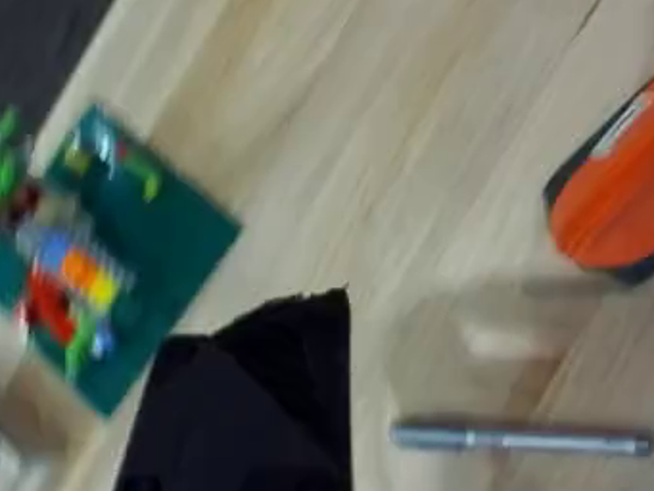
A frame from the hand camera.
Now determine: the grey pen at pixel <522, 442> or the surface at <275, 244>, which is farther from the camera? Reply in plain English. The surface at <275, 244>, it's more distant.
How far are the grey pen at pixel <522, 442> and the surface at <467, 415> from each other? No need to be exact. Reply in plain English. It comes to 4 cm.
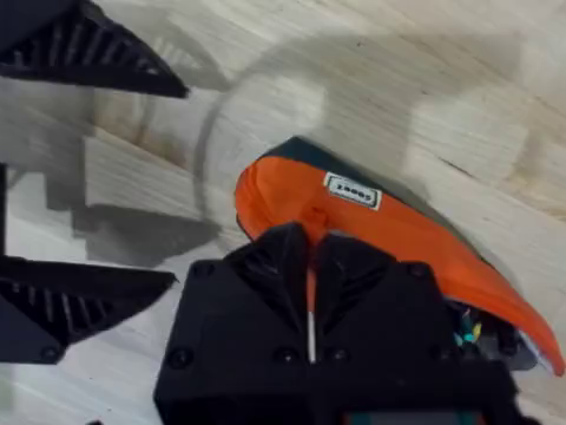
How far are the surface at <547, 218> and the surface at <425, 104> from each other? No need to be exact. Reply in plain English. It comes to 12 cm.
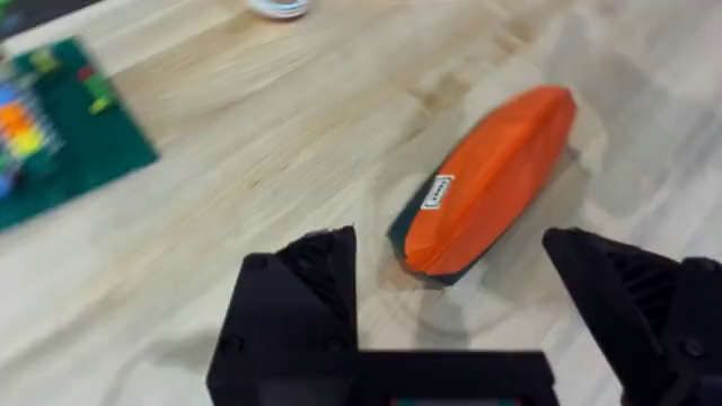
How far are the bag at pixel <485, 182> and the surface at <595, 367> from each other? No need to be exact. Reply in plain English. It comes to 21 cm.
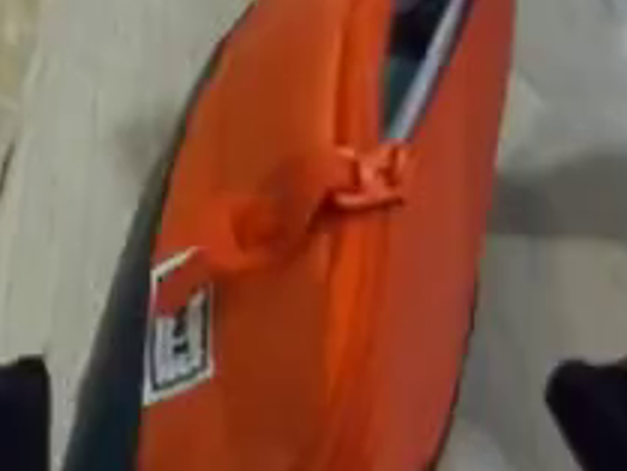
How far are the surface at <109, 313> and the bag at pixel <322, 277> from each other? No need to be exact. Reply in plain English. It comes to 9 cm.
